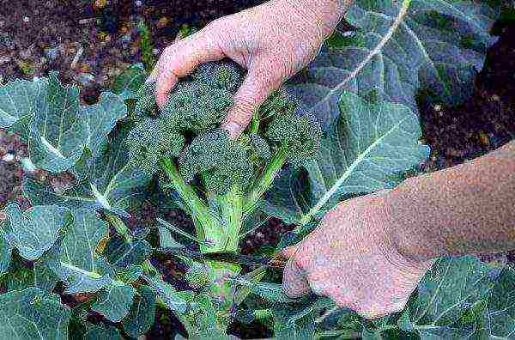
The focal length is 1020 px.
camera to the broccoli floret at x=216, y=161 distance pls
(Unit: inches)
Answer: 31.3 in
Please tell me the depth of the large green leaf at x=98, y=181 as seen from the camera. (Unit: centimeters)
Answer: 88.8 cm
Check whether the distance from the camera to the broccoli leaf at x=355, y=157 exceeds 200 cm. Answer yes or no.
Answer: no
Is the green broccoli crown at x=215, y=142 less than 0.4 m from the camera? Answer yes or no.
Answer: no
